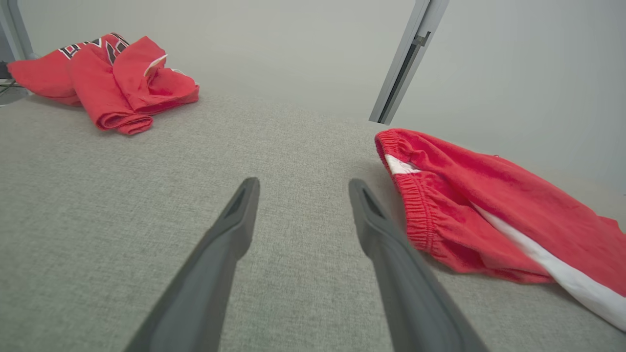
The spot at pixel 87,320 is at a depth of 0.120 metres.
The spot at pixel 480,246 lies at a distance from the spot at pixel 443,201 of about 0.040 metres.
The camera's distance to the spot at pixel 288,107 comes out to 0.370 metres.
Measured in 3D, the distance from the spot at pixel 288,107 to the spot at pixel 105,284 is 0.299 metres.
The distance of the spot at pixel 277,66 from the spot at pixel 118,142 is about 0.488 metres.
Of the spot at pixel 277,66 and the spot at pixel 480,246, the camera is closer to the spot at pixel 480,246.
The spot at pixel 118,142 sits 0.226 metres from the camera.
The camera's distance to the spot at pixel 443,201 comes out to 0.189 metres.
